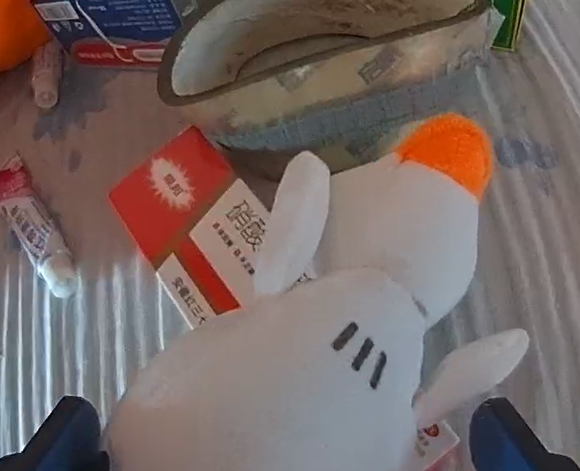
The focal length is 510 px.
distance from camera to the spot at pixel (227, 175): 164 mm
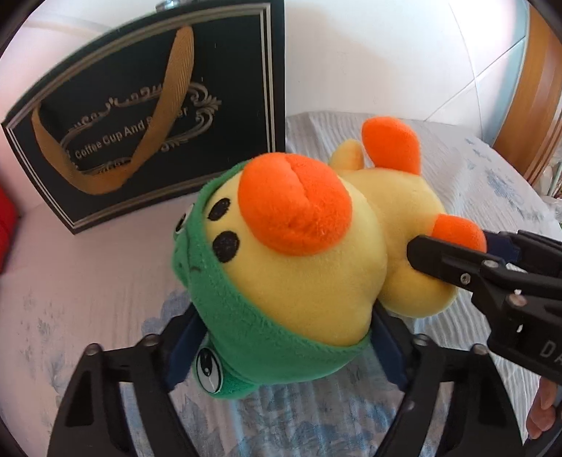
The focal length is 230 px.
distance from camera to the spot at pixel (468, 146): 292 mm
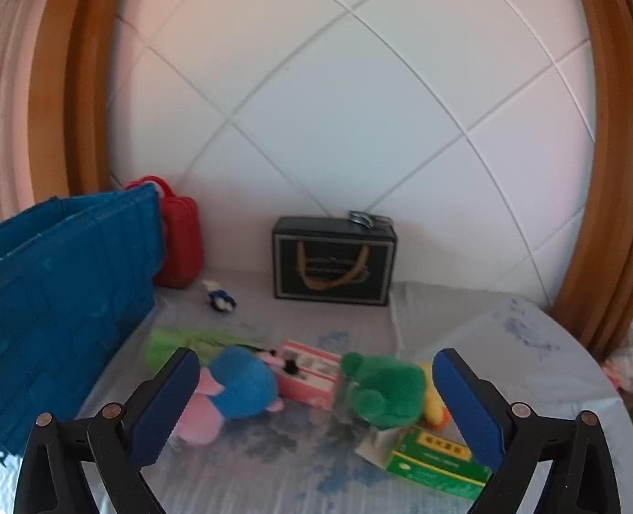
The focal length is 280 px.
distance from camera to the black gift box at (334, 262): 613 mm
